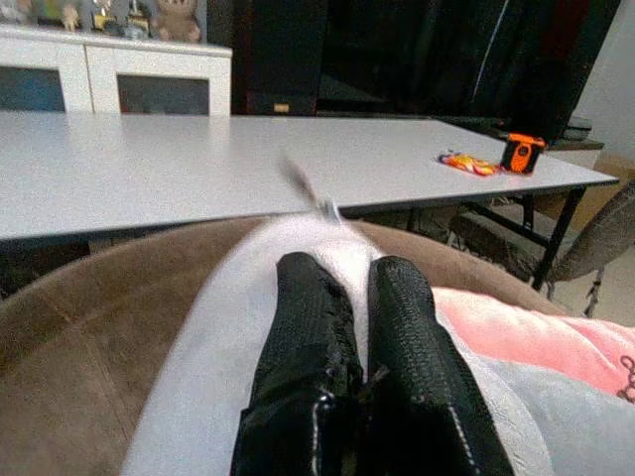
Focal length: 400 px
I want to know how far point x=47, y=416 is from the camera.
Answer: about 13.2 inches
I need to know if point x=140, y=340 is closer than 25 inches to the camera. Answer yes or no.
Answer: yes
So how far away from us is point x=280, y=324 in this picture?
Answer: about 2.7 inches
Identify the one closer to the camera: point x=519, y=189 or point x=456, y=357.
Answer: point x=456, y=357
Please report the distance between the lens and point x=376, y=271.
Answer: about 3.3 inches
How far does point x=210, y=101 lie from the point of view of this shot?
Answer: about 47.0 inches
